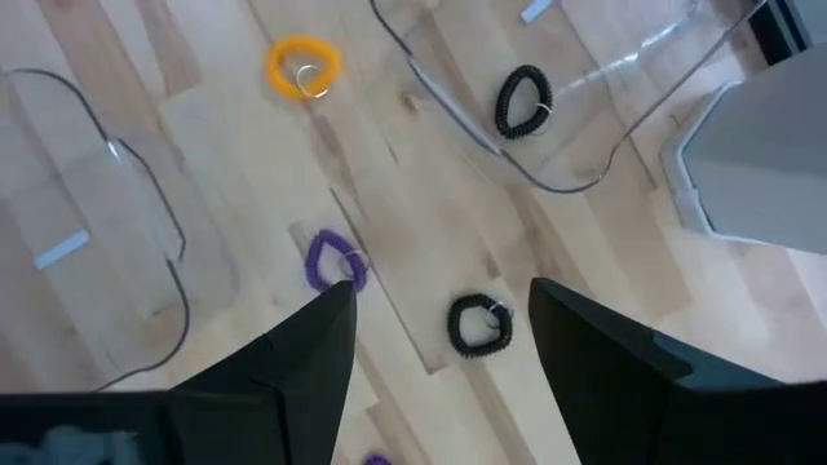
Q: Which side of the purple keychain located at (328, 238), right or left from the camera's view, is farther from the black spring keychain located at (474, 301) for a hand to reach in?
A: left
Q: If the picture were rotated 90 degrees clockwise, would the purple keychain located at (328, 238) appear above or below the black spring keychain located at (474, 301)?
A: above
